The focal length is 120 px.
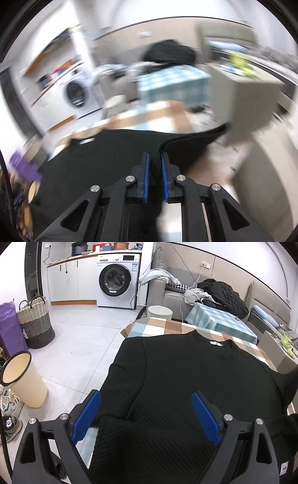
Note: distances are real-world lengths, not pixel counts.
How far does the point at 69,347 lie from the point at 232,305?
2.437 metres

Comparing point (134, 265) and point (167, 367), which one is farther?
point (134, 265)

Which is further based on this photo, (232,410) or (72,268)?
(72,268)

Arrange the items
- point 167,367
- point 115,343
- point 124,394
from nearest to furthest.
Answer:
1. point 124,394
2. point 167,367
3. point 115,343

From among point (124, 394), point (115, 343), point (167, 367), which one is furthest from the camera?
point (115, 343)

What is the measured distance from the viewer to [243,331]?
45.06 inches

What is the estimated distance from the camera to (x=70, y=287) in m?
1.730

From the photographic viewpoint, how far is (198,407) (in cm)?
9.9

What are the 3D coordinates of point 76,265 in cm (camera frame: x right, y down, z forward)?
(-130.5, -176.9, 144.7)

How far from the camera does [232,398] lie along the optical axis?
287 millimetres

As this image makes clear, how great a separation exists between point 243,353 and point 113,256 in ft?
6.859

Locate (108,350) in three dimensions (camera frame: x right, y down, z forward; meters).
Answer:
(-0.407, -0.121, 1.224)

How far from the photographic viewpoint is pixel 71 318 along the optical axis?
1664mm

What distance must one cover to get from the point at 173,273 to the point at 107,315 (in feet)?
4.832

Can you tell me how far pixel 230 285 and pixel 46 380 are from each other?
10.615 feet

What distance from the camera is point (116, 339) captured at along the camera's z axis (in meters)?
1.382

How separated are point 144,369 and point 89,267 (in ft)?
7.450

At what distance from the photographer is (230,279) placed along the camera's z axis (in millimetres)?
1714

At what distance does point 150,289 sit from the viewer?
1.481 meters

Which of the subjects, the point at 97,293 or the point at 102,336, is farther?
the point at 97,293

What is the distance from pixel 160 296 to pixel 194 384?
1519 millimetres

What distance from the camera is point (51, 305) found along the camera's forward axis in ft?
6.634

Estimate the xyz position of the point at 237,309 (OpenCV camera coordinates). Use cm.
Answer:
(151.3, -88.7, 158.8)
